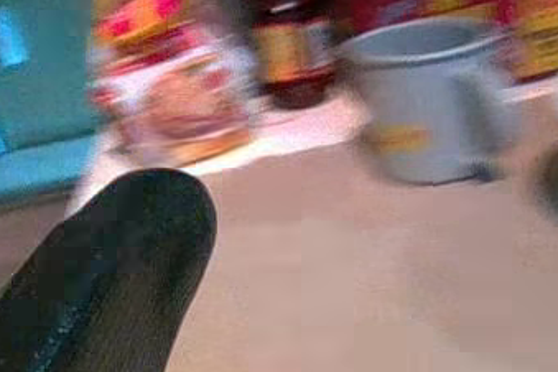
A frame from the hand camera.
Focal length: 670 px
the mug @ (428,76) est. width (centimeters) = 7.6
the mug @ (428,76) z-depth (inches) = 13.3
